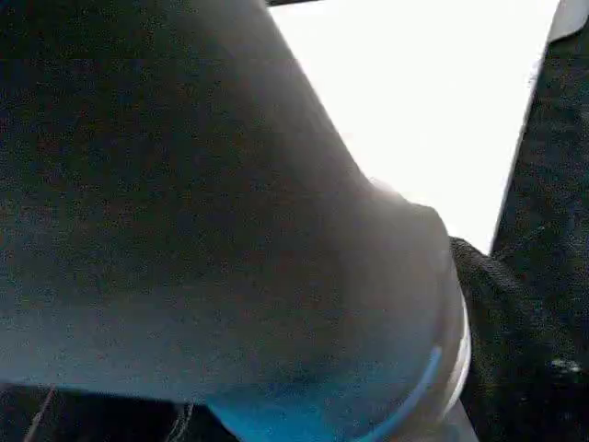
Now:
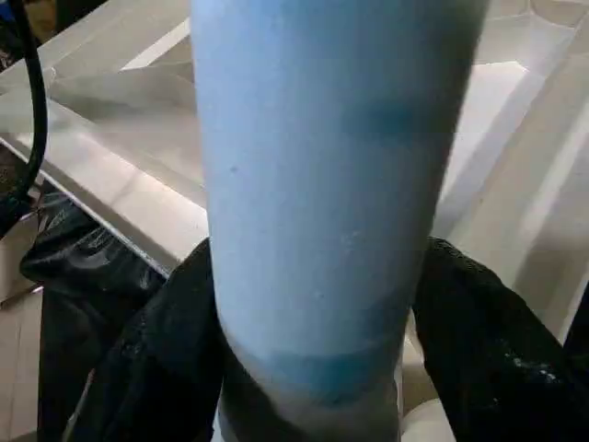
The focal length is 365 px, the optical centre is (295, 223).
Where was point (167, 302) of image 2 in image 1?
on the gripper
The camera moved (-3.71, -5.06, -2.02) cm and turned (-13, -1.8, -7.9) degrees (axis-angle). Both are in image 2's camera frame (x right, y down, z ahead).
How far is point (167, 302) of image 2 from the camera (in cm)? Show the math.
Same point in image 1: it moves with the camera, so can't triangulate
Depth ≈ 7.2 cm
